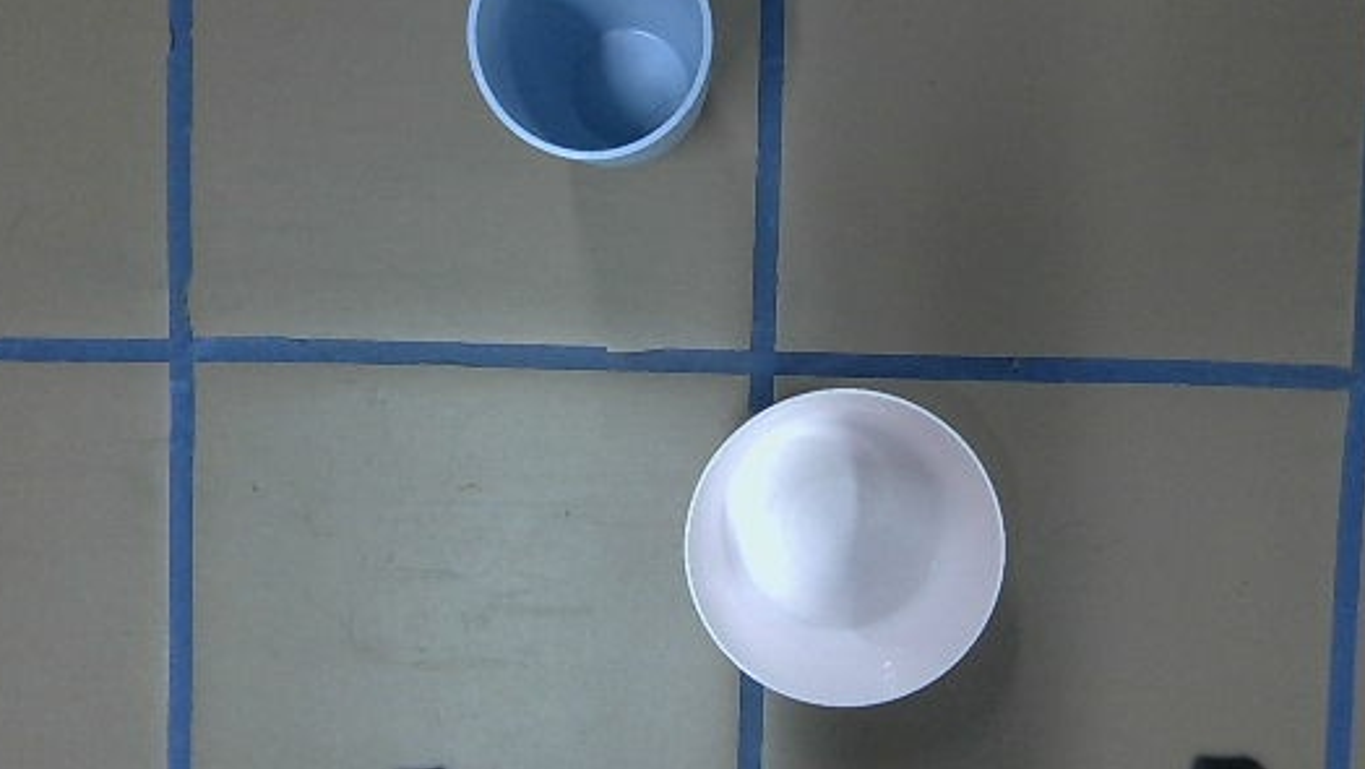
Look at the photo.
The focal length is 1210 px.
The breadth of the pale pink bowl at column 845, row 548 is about 12.1 centimeters.
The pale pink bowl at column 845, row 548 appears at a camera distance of 48.2 centimeters.
